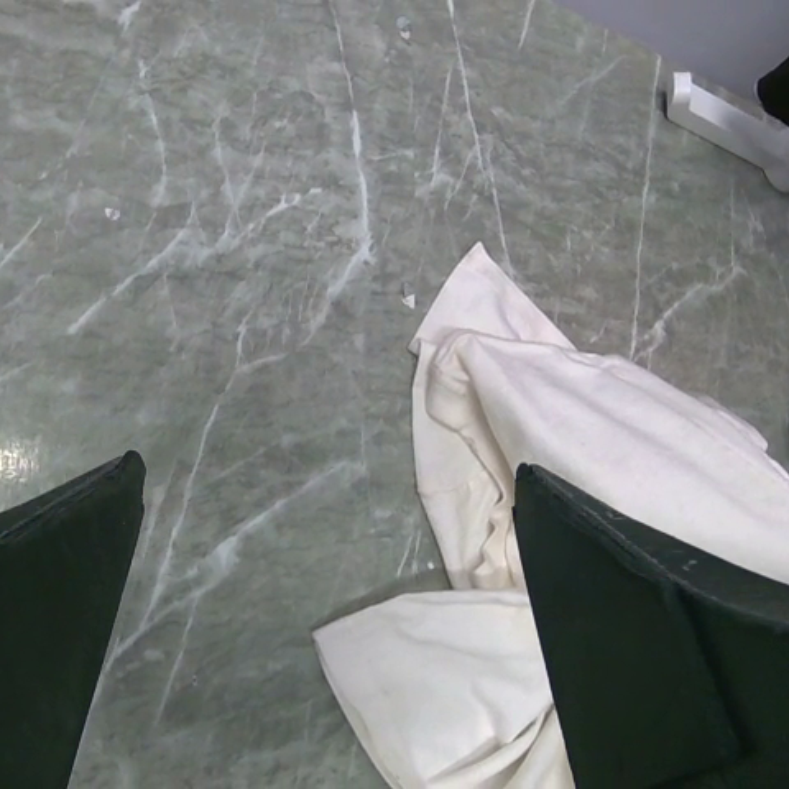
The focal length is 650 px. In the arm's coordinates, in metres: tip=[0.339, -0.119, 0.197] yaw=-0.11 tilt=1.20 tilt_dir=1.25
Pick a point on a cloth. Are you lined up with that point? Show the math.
Cloth: pixel (438, 678)
Where the gripper would land, going straight down: (159, 522)
Offset right in the picture: about 0.154 m
Offset up in the picture: about -0.076 m
Picture right, in the arm's axes = (cos(yaw), sin(yaw)) = (cos(-0.11), sin(-0.11)) = (0.994, -0.110)
Picture up, in the arm's axes = (-sin(yaw), cos(yaw)) = (0.110, 0.994)
Move = offset right * picture right + offset up * picture up = 0.154 * (0.994, -0.110) + (-0.076) * (0.110, 0.994) = (0.145, -0.092) m
Goal = tip + move = (0.339, -0.119) + (0.145, -0.092) = (0.484, -0.211) m
Distance to move = sqrt(0.145^2 + (-0.092)^2) = 0.172 m
Lined up (within 0.02 m)? 0.172 >= 0.02, so no
